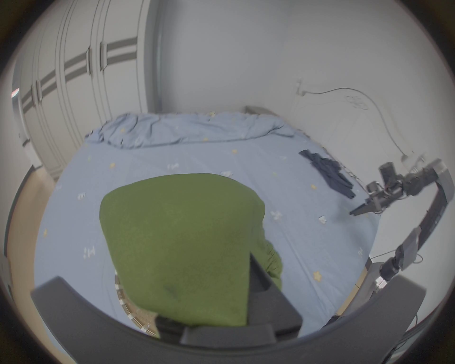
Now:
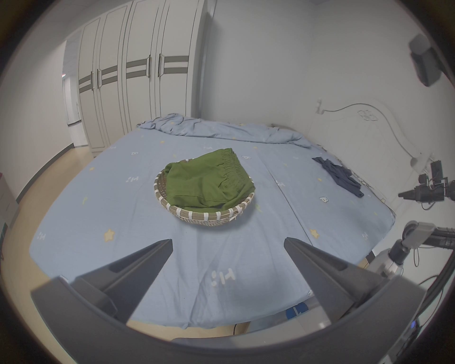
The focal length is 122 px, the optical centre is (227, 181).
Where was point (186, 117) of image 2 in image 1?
[142, 115]
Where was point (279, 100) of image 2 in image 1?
[253, 79]
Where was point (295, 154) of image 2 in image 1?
[281, 151]
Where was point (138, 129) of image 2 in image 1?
[85, 145]
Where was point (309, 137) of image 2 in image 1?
[288, 120]
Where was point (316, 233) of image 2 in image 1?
[318, 274]
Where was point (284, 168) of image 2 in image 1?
[275, 182]
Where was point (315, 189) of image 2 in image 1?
[312, 207]
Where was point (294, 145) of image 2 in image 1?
[277, 136]
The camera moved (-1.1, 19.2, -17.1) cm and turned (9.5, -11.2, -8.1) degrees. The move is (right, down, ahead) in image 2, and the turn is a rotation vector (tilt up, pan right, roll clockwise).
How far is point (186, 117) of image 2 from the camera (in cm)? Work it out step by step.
In image 1: (142, 115)
Lens distortion: too large to triangulate
Estimated depth ≈ 102.4 cm
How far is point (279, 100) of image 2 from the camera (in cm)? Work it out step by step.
In image 1: (253, 79)
Lens distortion: too large to triangulate
Estimated depth ≈ 161.6 cm
